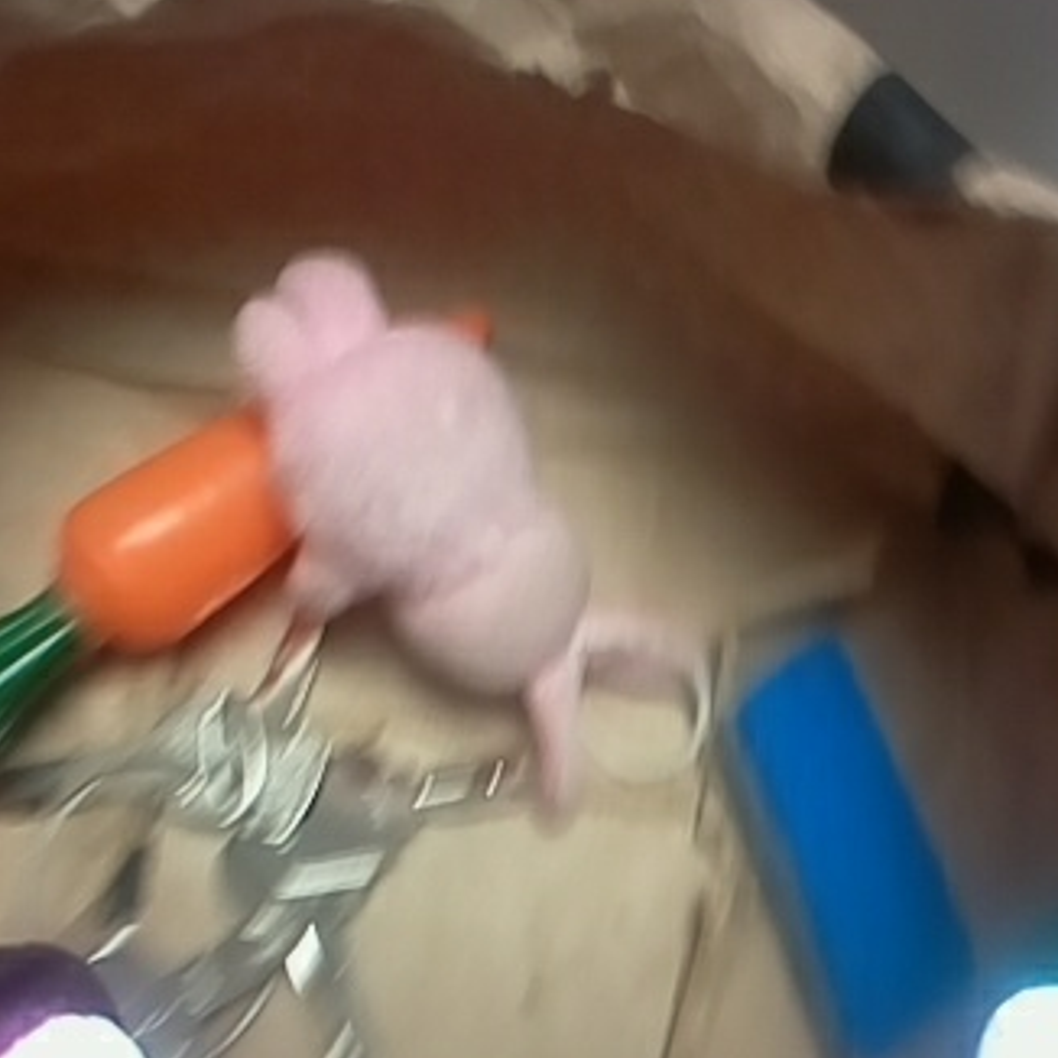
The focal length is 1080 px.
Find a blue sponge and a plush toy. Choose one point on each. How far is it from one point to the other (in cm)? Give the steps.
Blue sponge: at (845, 855), depth ≈ 18.5 cm
Plush toy: at (420, 511), depth ≈ 17.0 cm
Offset in the image plane ≈ 9.3 cm
Depth offset = 18.5 − 17.0 = 1.5 cm
Straight-line distance = √(offset in the image plane² + depth offset²) = √(9.3² + 1.5²) = 9.4 cm
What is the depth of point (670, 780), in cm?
20.8
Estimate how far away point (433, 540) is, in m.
0.172
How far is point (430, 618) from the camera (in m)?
0.179
